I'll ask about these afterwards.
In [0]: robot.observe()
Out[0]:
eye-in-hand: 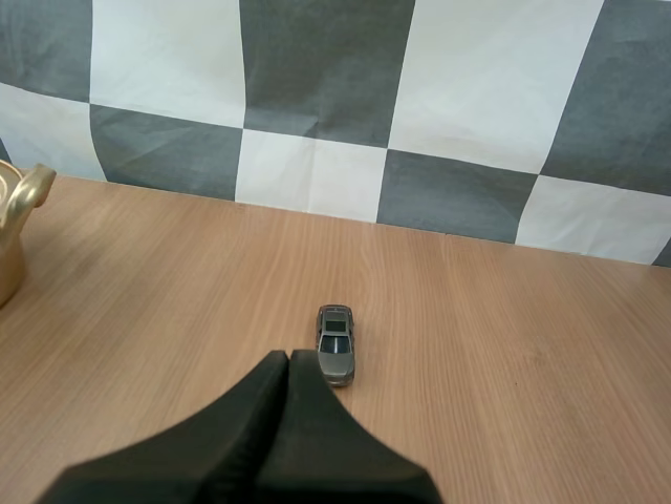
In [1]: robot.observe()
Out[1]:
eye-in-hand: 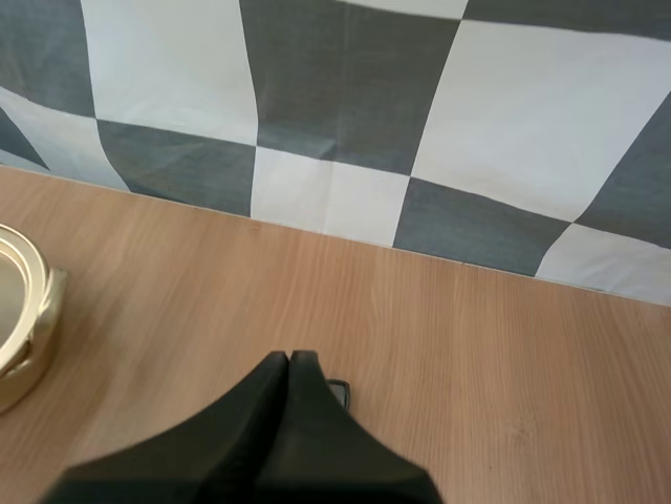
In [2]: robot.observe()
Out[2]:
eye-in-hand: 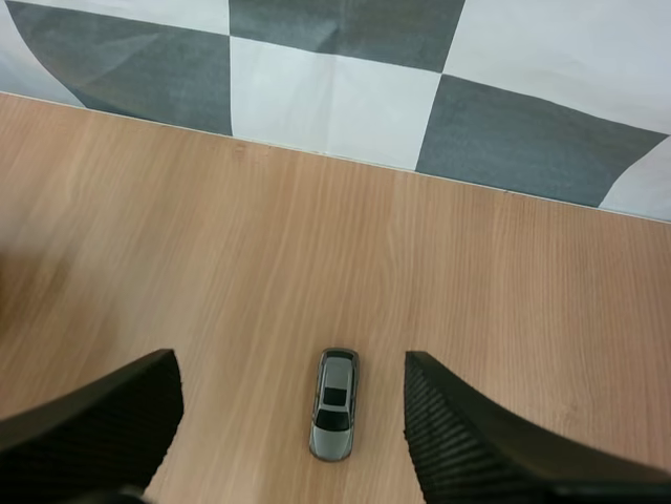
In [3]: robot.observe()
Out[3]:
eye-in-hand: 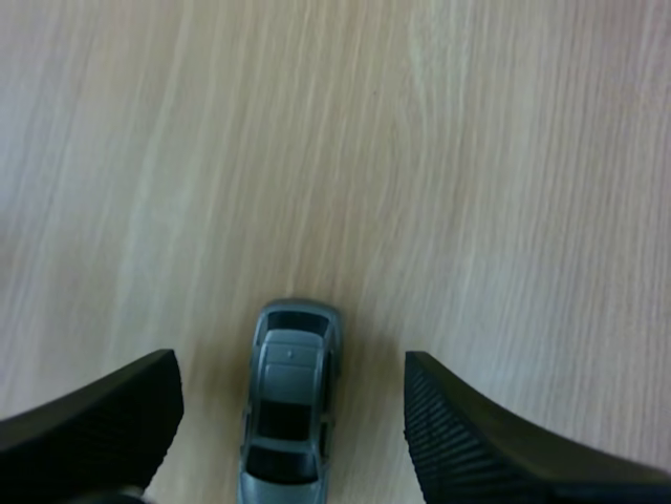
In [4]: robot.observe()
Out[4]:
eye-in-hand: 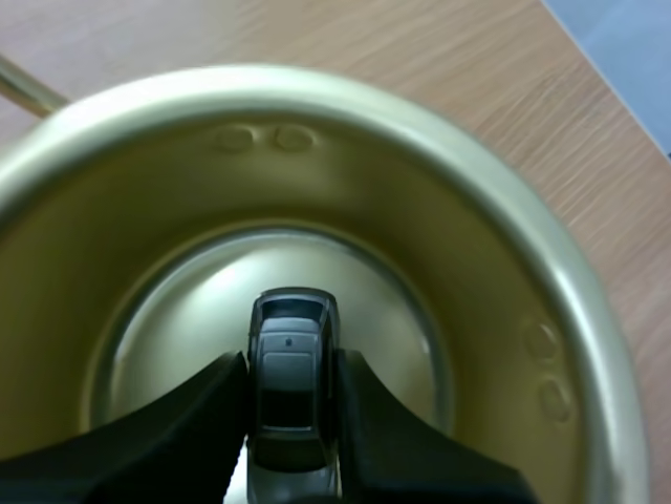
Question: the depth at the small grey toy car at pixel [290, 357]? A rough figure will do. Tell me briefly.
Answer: Maybe 107 mm.

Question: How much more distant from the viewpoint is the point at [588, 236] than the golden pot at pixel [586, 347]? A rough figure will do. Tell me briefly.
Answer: Depth difference is 82 mm.

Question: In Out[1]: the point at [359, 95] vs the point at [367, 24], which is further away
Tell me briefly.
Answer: The point at [359, 95] is the more distant one.

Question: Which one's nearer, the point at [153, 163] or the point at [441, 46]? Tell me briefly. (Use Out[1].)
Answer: The closer one is the point at [441, 46].

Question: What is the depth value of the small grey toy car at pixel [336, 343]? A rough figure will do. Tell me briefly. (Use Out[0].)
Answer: 270 mm or so.

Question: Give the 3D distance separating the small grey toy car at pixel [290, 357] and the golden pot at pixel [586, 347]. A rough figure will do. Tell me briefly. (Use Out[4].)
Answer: About 70 mm, straight-line.

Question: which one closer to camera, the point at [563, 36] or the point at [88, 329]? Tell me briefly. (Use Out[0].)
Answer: Closer: the point at [88, 329]

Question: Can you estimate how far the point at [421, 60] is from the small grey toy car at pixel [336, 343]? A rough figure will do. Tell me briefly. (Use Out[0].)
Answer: 278 mm or so.

